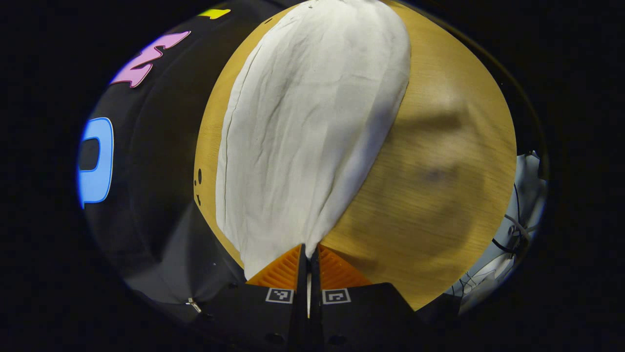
Estimate depth: the spot at x=267, y=127. A rough figure will do.
Answer:
Roughly 19 cm.
The spot at x=179, y=165 vs the spot at x=401, y=257: how much deeper into the scene is the first? A rough figure will do.
Answer:
Roughly 34 cm.
If you measured straight from the spot at x=267, y=127 to the spot at x=401, y=257 with a ruler, what would you get? A rough figure will do.
Answer:
Roughly 22 cm.
Calculate the distance from the spot at x=353, y=75 to the spot at x=420, y=152. A rough figure will do.
Answer:
Roughly 10 cm.
From where this photo was taken, how far away is the spot at x=353, y=75? A rough figure will do.
Answer:
Roughly 12 cm.
Say the depth of the spot at x=343, y=177. A rough figure will do.
Answer:
Roughly 13 cm.
The spot at x=198, y=211 is how far from the camera? A rough figure will do.
Answer:
Roughly 53 cm.
